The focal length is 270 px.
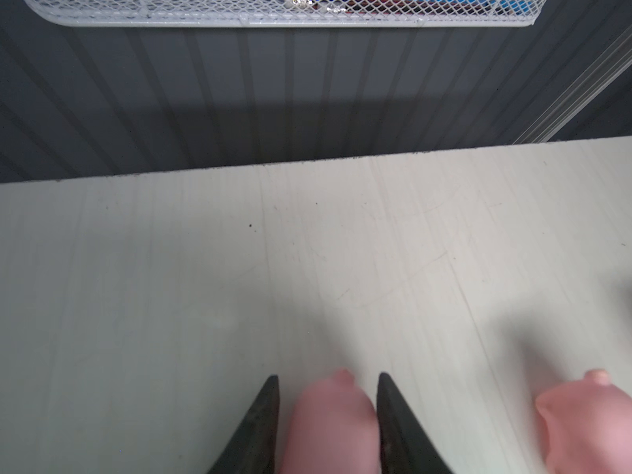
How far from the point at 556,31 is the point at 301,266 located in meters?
0.571

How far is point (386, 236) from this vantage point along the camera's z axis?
13.3 centimetres

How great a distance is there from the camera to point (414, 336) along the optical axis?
0.375 feet

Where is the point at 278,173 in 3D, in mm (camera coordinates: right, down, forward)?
(-20, -31, 143)

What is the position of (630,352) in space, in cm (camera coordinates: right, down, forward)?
(15.0, 5.2, 12.0)

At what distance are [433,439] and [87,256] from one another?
0.512 feet

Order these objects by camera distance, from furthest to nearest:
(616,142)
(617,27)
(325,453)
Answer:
(617,27), (616,142), (325,453)

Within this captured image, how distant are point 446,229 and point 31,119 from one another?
0.488 metres

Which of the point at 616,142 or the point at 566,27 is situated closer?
the point at 616,142

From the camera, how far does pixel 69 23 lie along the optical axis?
0.548 feet

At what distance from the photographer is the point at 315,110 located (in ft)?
1.412

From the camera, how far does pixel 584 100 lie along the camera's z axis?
0.521 meters

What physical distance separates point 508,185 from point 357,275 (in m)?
0.111

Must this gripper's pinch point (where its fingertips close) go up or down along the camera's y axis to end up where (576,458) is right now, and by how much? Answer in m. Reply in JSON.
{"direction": "down", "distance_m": 0.020}

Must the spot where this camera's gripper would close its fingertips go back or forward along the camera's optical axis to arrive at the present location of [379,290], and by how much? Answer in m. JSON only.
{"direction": "forward", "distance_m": 0.027}

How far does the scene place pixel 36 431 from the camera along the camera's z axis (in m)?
0.092

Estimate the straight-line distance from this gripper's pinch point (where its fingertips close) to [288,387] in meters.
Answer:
0.017

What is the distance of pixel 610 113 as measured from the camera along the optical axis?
1.604ft

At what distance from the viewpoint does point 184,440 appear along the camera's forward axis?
0.308ft

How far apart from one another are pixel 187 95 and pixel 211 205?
309 millimetres

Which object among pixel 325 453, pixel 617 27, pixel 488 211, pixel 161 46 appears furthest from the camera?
pixel 617 27

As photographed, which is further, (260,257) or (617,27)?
(617,27)

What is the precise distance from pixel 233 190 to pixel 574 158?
21.8 cm

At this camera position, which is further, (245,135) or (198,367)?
(245,135)

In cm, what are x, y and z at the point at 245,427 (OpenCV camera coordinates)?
(-1.8, 4.6, 7.0)

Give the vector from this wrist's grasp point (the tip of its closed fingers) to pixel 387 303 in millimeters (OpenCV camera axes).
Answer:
(29, -23, 25)

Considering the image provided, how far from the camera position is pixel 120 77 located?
1.073 ft
